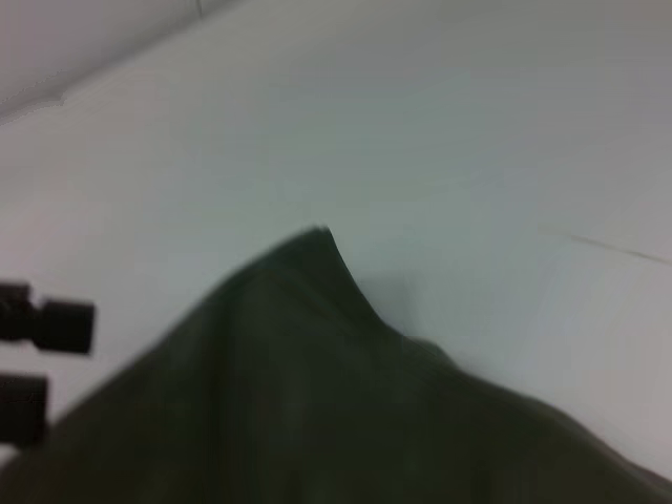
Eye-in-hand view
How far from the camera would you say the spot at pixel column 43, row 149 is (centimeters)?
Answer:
It's roughly 56.4 cm from the lens.
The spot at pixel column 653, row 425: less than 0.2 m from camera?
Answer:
Nope
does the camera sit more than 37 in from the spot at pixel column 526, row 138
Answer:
Nope
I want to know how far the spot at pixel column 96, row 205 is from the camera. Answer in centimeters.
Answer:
The camera is 46.7 cm from the spot at pixel column 96, row 205.
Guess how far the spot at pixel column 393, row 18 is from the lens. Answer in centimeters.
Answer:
Looks like 67.0 cm.
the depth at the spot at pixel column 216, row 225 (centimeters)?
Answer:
Roughly 41.5 cm from the viewpoint.
